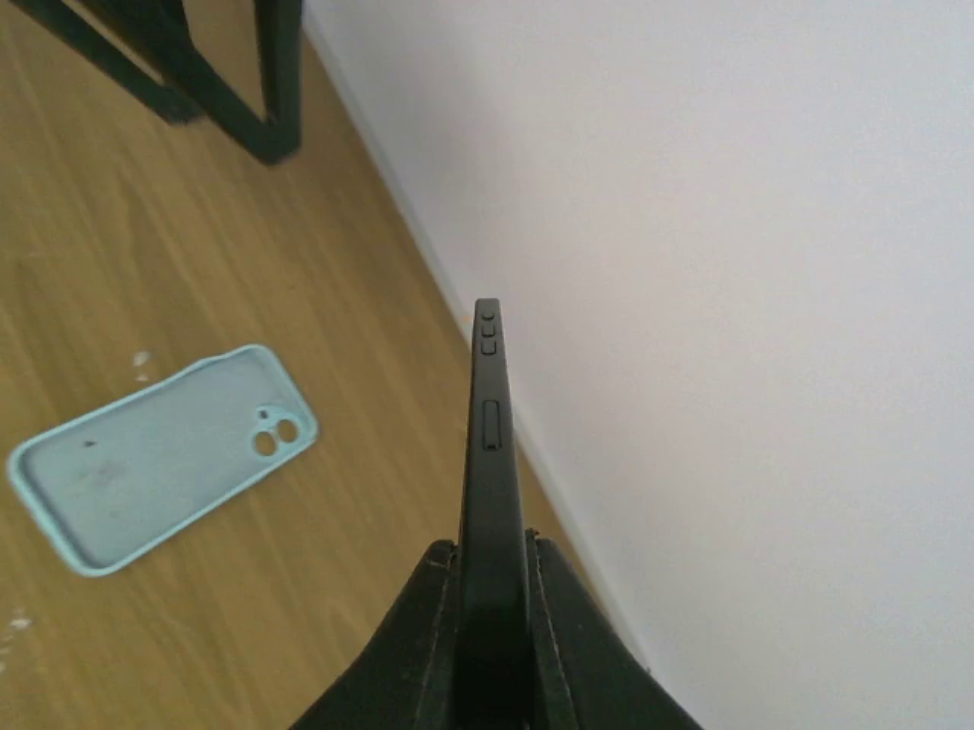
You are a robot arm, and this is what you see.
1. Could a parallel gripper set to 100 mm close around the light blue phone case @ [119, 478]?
yes
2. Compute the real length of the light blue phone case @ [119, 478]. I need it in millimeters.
roughly 154 mm
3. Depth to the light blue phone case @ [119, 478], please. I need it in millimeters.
roughly 308 mm
